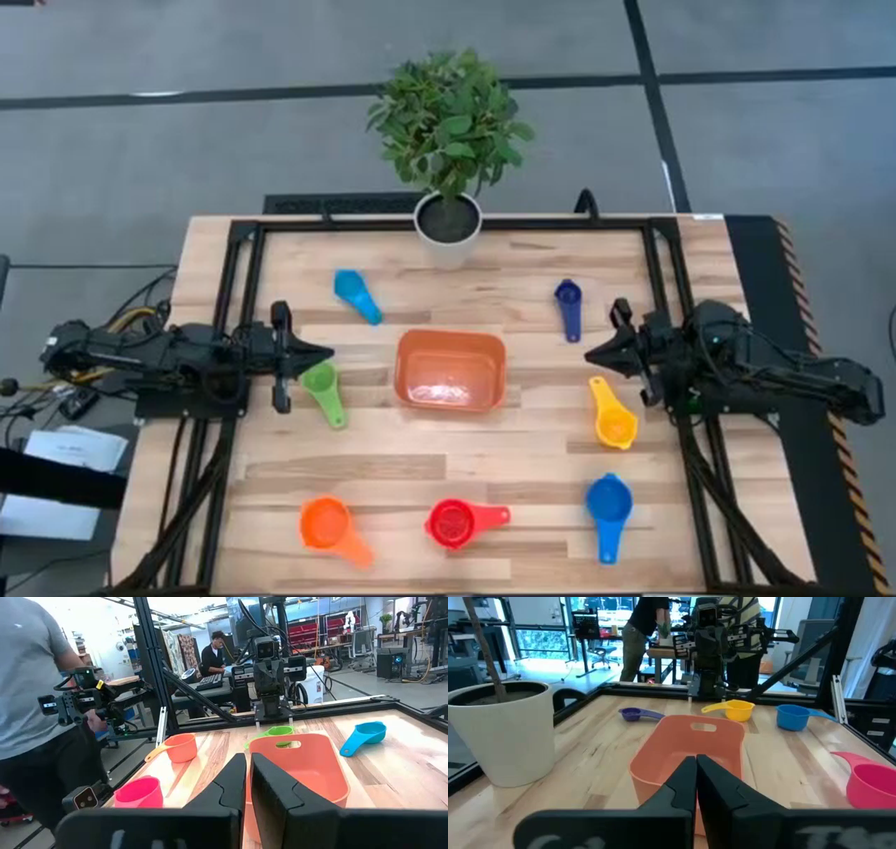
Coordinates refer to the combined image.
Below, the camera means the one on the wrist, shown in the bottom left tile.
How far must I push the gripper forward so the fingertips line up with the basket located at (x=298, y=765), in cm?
28.6cm.
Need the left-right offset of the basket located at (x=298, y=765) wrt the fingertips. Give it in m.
0.124m right.
